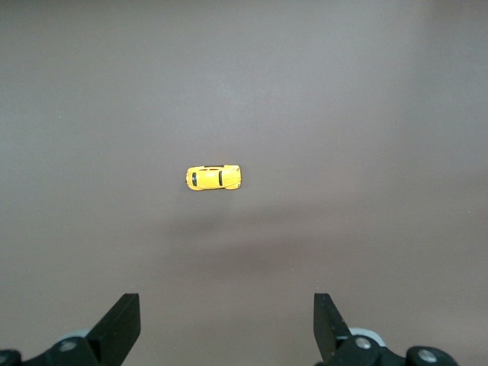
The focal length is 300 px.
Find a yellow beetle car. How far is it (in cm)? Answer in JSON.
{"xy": [207, 177], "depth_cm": 55.6}
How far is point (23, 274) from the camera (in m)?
0.620
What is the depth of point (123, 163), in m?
0.587
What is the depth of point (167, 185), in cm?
59.3
